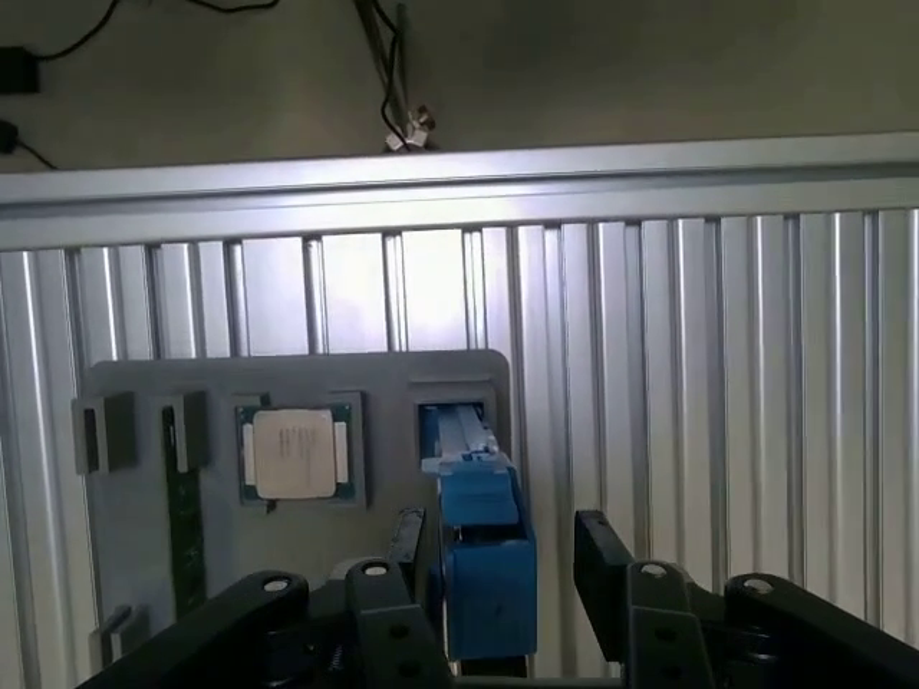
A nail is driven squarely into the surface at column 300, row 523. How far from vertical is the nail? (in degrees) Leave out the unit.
1
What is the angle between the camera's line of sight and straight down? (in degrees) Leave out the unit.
2
